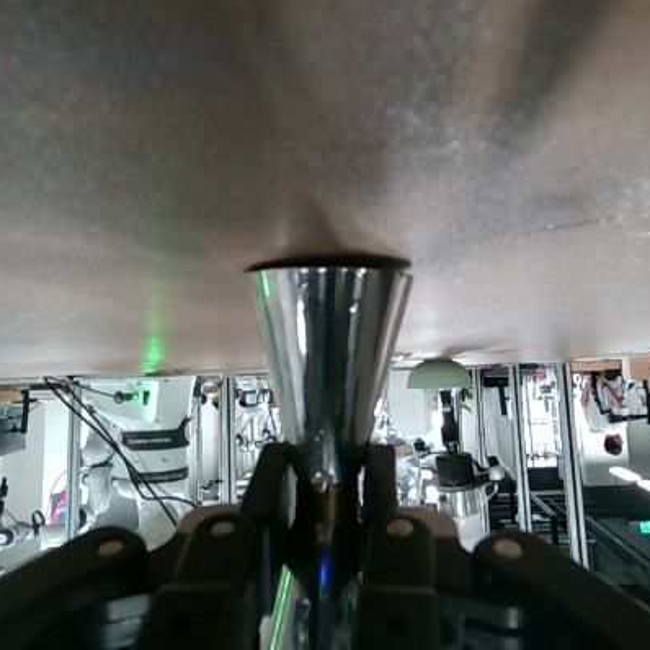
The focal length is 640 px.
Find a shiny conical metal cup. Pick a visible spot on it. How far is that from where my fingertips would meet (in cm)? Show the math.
Where the fingertips would meet: at (326, 504), depth: about 16.4 cm
Shiny conical metal cup: at (330, 319), depth: about 13.6 cm
Forward = object depth - fingertip depth = 13.6 - 16.4 = -2.8 cm
Right of the fingertips: about 0.3 cm
Down from the fingertips: about -5.1 cm
Straight-line distance = sqrt(forward^2 + right^2 + down^2) = sqrt((-2.8)^2 + 0.3^2 + (-5.1)^2) = 5.8 cm
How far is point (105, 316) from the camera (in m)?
0.23
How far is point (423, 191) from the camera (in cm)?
9.3
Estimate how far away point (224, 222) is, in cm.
10.6
